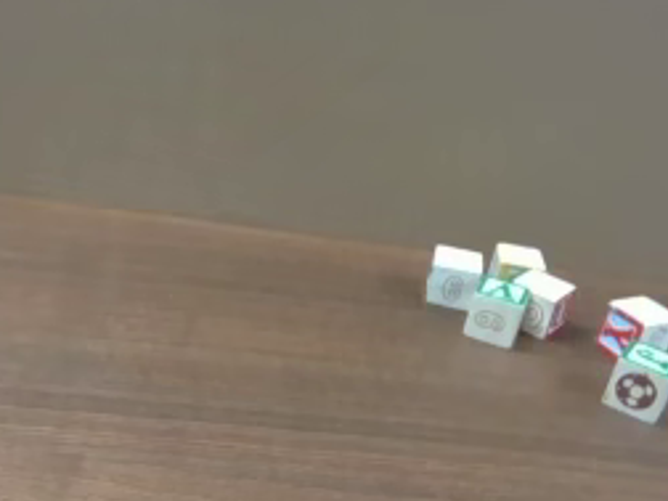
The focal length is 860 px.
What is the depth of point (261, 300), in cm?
52.5
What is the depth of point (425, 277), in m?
0.58
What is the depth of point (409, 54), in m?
0.56
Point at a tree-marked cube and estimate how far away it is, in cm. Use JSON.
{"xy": [648, 369], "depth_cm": 46.1}
